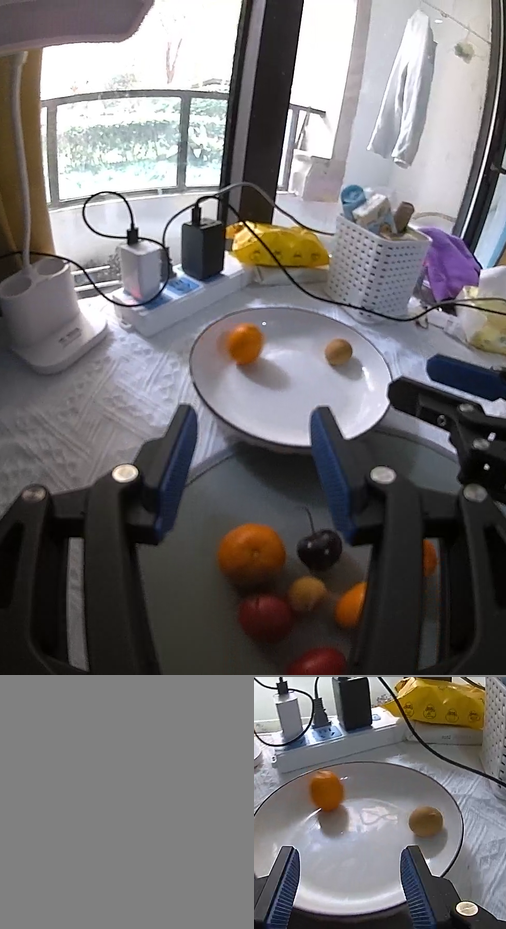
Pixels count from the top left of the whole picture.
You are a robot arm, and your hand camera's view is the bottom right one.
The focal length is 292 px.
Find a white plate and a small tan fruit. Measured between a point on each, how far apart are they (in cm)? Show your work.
White plate: pixel (377, 884), depth ≈ 20.6 cm
Small tan fruit: pixel (425, 820), depth ≈ 22.8 cm
Gap in the image plane ≈ 6.1 cm
Depth gap = 22.8 - 20.6 = 2.2 cm
Straight-line distance = sqrt(gap in the image plane^2 + depth gap^2) = sqrt(6.1^2 + 2.2^2) = 6.5 cm
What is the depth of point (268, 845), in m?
0.23
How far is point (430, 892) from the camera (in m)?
0.09
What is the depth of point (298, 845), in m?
0.25
